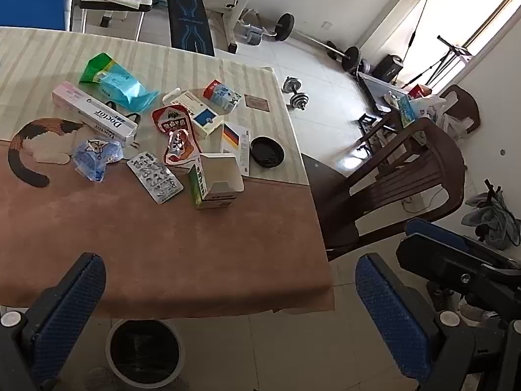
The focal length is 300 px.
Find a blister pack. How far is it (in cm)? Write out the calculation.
Position in the image: (154, 177)
Edges: (142, 185), (166, 166)
Apparent size = sqrt((166 - 142)^2 + (185 - 166)^2) = 31 px
Real size: about 6.3 cm
Distance = focal length * real size / apparent size = 300 * 6.3 / 31 = 61.0 cm
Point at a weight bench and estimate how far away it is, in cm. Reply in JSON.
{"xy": [189, 20], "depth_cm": 200.4}
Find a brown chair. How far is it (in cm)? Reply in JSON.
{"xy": [390, 186], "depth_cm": 112.9}
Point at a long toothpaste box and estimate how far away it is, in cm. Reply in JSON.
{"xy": [96, 113], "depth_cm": 58.5}
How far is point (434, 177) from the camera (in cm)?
95.3
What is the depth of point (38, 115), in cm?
55.0
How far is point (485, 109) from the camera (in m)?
1.602
